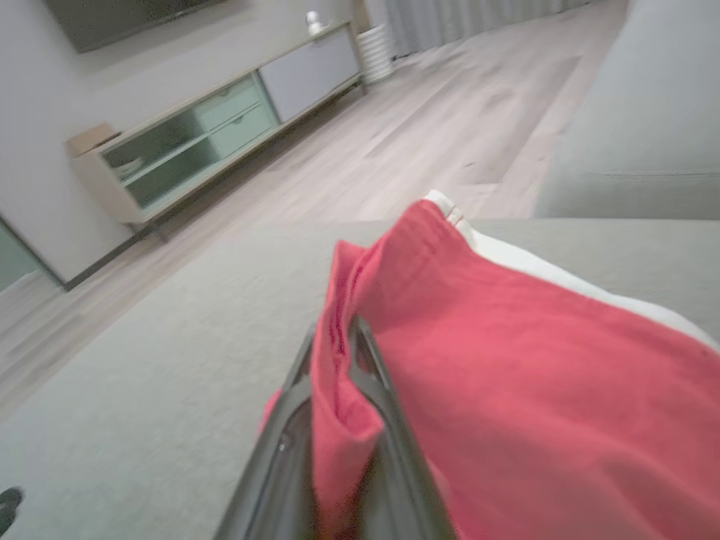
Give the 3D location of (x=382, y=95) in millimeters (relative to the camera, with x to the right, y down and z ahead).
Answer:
(154, -1202, 2673)

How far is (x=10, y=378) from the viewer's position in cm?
127.6

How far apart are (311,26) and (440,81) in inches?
39.37

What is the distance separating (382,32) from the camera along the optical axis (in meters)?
2.971

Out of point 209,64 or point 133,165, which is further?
point 209,64

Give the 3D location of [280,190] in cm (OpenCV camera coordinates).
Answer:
(-39.0, -39.0, 183.2)

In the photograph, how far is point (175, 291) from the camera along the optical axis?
439 millimetres

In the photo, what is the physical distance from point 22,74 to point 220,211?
40.05 inches

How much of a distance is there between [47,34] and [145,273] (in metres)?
1.184

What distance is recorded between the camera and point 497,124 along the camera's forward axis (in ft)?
4.946

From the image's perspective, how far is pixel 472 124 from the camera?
1.618 meters

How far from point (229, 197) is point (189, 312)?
181.8 cm

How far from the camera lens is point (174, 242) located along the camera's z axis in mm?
1777

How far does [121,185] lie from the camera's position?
1.638 metres

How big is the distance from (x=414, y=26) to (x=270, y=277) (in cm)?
375.4

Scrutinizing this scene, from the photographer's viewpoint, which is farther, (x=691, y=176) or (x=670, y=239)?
(x=691, y=176)

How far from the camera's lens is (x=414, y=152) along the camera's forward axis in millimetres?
1587

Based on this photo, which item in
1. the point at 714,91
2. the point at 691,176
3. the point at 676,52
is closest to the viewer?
the point at 691,176

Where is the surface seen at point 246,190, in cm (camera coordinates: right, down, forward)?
(-62.9, -43.9, 204.9)

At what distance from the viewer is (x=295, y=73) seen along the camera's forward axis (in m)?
2.313

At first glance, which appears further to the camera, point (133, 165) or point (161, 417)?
point (133, 165)

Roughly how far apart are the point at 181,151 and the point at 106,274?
2.414 feet

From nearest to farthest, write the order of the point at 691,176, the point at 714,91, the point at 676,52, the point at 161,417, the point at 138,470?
the point at 138,470 < the point at 161,417 < the point at 691,176 < the point at 714,91 < the point at 676,52
